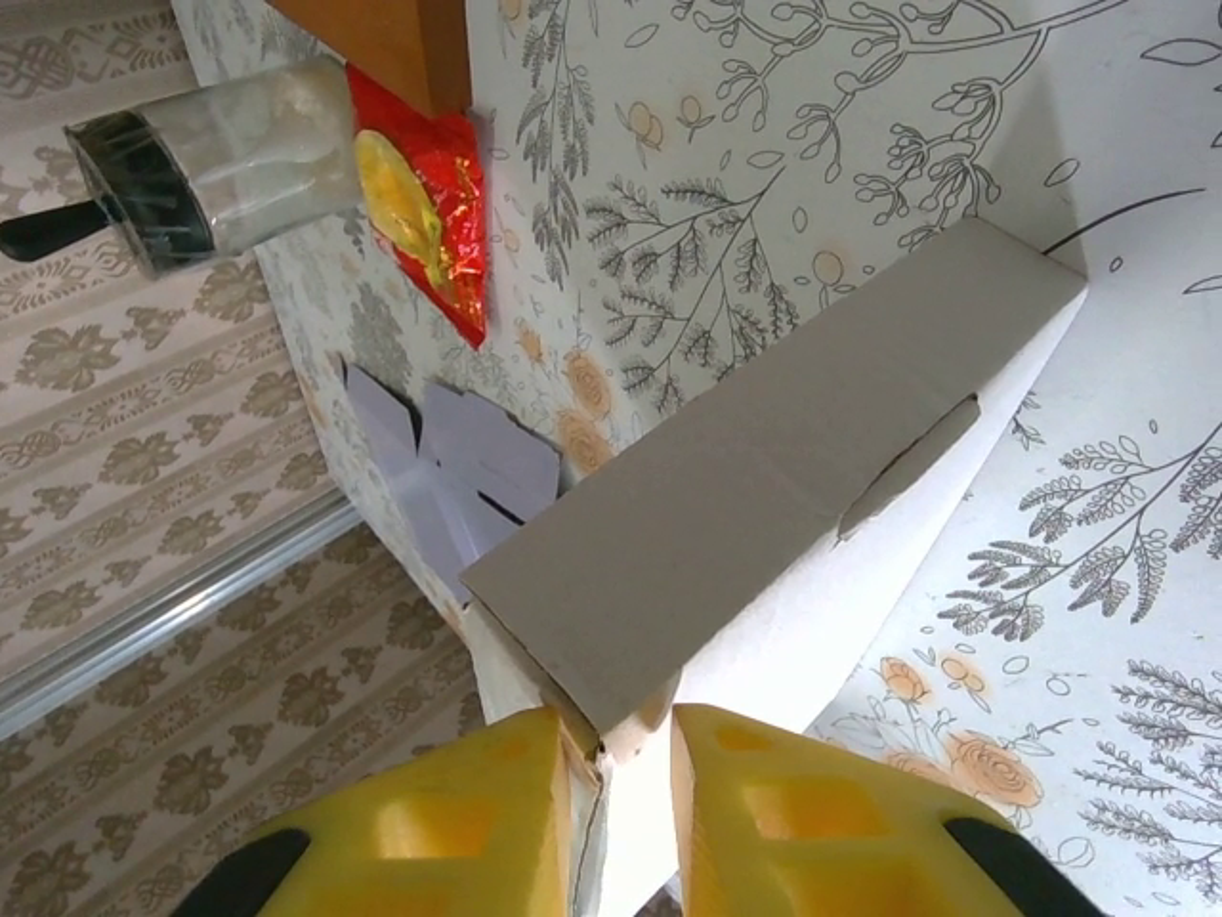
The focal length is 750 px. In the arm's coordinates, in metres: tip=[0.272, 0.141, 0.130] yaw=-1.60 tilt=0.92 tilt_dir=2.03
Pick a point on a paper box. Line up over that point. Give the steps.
Paper box: at (728, 568)
Going straight down, the gripper lands at: (723, 656)
Offset right in the picture ~ -0.006 m
Offset up in the picture ~ 0.008 m
Picture right, in the arm's axes = (cos(yaw), sin(yaw)) = (cos(-1.60), sin(-1.60)) = (-0.029, -1.000)
Picture up, in the arm's axes = (-sin(yaw), cos(yaw)) = (1.000, -0.029)
Move = offset right * picture right + offset up * picture up = -0.006 * (-0.029, -1.000) + 0.008 * (1.000, -0.029) = (0.008, 0.006) m
Goal = tip + move = (0.272, 0.141) + (0.008, 0.006) = (0.280, 0.147) m
Distance to move = sqrt(0.008**2 + 0.006**2) = 0.010 m
Lined up before moving (within 0.02 m)? 0.010 < 0.02, so yes
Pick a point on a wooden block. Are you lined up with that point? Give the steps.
Wooden block: at (409, 42)
Going straight down, the gripper lands at: (723, 656)
Offset right in the picture ~ -0.217 m
Offset up in the picture ~ 0.008 m
Picture right, in the arm's axes = (cos(yaw), sin(yaw)) = (cos(-1.60), sin(-1.60)) = (-0.029, -1.000)
Picture up, in the arm's axes = (-sin(yaw), cos(yaw)) = (1.000, -0.029)
Move = offset right * picture right + offset up * picture up = -0.217 * (-0.029, -1.000) + 0.008 * (1.000, -0.029) = (0.014, 0.217) m
Goal = tip + move = (0.272, 0.141) + (0.014, 0.217) = (0.286, 0.358) m
Distance to move = sqrt(0.014**2 + 0.217**2) = 0.217 m
Lined up (within 0.02 m)? 0.217 >= 0.02, so no
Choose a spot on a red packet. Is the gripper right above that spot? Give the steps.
Red packet: at (422, 176)
Going straight down, the gripper lands at: (723, 656)
Offset right in the picture ~ -0.226 m
Offset up in the picture ~ -0.042 m, after correcting for the viewing angle (in raw pixels, the point is above the landing spot)
Picture right, in the arm's axes = (cos(yaw), sin(yaw)) = (cos(-1.60), sin(-1.60)) = (-0.029, -1.000)
Picture up, in the arm's axes = (-sin(yaw), cos(yaw)) = (1.000, -0.029)
Move = offset right * picture right + offset up * picture up = -0.226 * (-0.029, -1.000) + (-0.042) * (1.000, -0.029) = (-0.035, 0.227) m
Goal = tip + move = (0.272, 0.141) + (-0.035, 0.227) = (0.237, 0.368) m
Distance to move = sqrt((-0.035)**2 + 0.227**2) = 0.230 m
Lined up (within 0.02 m)? 0.230 >= 0.02, so no
